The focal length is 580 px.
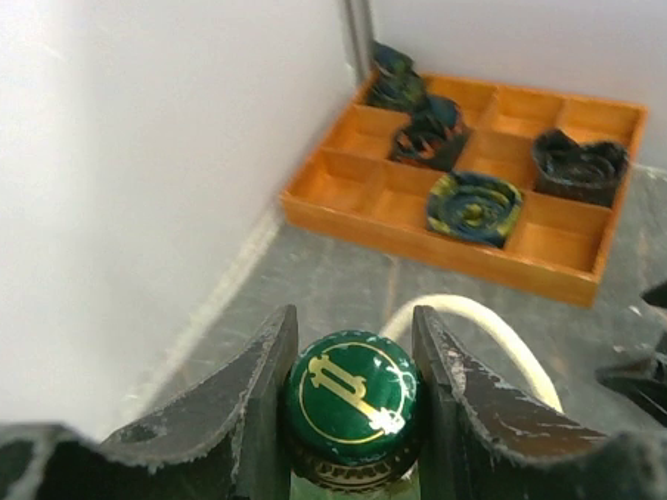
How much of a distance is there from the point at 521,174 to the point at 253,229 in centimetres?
30.7

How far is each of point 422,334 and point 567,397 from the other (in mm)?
425

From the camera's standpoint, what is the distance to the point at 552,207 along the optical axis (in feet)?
1.901

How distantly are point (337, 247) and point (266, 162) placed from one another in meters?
0.123

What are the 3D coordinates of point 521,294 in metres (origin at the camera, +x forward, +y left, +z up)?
(0.564, -0.187, -0.044)

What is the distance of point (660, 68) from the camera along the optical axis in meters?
0.596

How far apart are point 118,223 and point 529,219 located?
0.407m

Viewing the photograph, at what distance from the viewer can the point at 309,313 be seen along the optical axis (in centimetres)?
59.6

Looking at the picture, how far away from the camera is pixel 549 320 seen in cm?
53.9

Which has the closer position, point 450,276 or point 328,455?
point 328,455

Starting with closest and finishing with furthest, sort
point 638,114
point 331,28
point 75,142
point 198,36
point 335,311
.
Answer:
point 75,142, point 198,36, point 335,311, point 638,114, point 331,28

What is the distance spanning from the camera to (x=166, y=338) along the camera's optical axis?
22.56 inches

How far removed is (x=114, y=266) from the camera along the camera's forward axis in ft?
1.610

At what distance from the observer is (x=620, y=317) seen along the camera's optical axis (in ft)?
1.730

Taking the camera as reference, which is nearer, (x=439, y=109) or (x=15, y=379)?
(x=15, y=379)

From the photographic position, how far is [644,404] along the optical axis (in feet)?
1.396

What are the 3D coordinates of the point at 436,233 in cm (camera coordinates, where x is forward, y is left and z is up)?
(57.0, -10.2, 1.6)

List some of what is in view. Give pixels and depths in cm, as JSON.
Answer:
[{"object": "table", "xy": [660, 224], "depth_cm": 58.5}, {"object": "orange compartment tray", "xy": [453, 242], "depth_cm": 56.0}]
